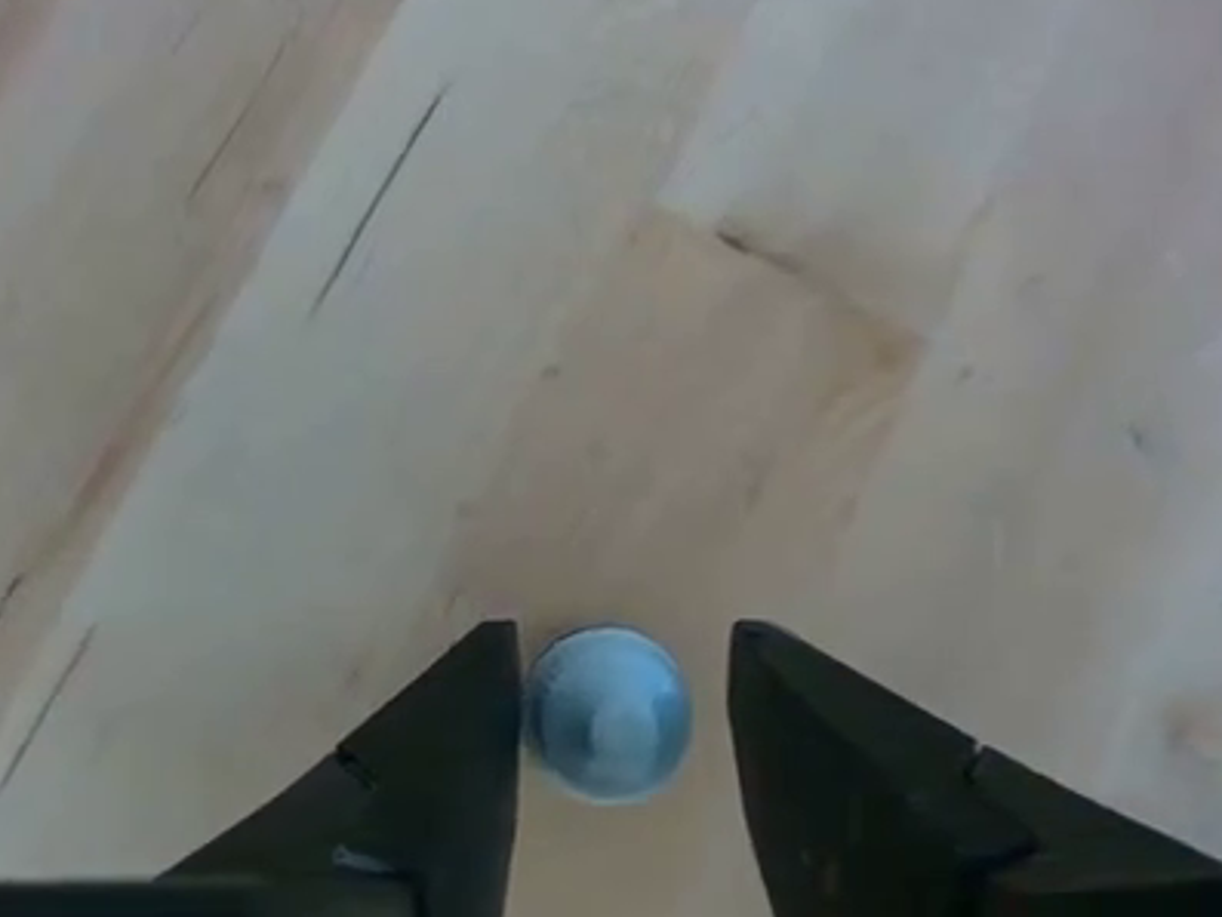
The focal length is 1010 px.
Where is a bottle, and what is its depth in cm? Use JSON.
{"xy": [607, 712], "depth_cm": 11.1}
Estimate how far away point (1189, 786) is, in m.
0.134
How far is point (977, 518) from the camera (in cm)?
13.8
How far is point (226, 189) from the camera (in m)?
0.141
